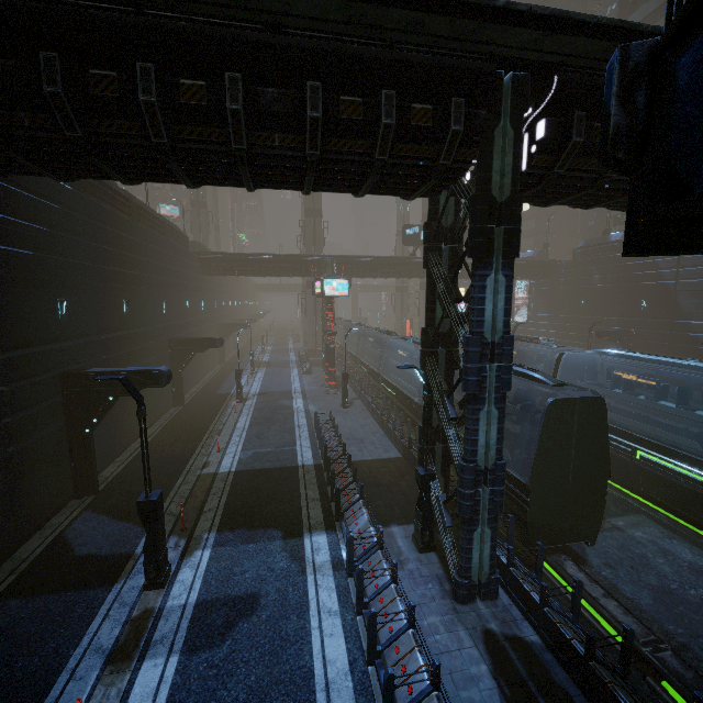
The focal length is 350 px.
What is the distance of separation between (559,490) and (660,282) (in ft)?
95.8

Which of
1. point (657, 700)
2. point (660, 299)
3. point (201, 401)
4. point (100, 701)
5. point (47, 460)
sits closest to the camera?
point (100, 701)

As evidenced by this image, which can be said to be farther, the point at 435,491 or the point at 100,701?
the point at 435,491

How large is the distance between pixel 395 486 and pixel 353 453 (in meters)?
3.62

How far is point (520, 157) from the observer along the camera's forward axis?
744 centimetres

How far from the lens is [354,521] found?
37.0ft

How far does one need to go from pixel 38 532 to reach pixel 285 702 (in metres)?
10.3

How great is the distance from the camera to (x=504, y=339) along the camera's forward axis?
7.89m

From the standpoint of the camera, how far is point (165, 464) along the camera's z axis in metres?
16.3

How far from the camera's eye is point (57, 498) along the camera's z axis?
12797 millimetres

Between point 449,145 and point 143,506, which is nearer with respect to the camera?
point 449,145

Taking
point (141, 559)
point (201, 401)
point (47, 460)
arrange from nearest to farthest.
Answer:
point (141, 559)
point (47, 460)
point (201, 401)

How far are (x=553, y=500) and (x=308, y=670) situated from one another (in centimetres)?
795

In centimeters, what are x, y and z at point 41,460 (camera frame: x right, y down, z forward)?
(-1059, 373, 1200)

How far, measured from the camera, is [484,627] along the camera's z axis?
812 cm

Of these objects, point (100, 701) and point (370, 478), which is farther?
point (370, 478)

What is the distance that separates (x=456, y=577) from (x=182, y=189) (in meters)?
78.6

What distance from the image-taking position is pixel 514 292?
48.4 meters

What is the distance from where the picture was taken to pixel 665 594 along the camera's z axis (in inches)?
407

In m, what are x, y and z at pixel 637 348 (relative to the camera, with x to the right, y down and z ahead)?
(25.78, -0.25, 31.67)

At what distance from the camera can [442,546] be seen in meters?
10.8

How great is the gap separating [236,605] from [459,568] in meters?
5.60

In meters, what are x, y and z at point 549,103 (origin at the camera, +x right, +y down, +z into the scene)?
(3.94, -4.93, 6.99)
